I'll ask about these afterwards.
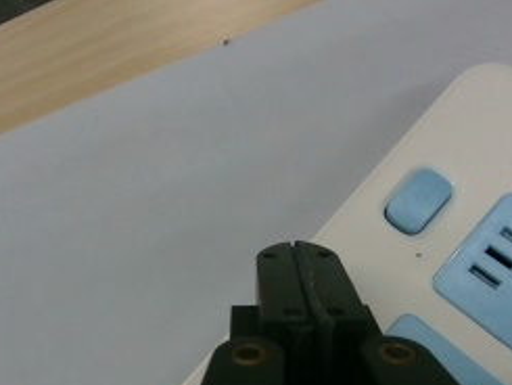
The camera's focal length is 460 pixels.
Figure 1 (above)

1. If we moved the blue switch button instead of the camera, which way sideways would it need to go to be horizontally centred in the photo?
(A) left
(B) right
A
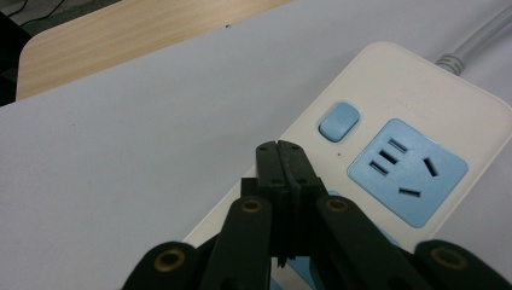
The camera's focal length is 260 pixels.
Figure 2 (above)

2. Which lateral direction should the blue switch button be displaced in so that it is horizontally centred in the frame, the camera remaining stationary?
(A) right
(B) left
B
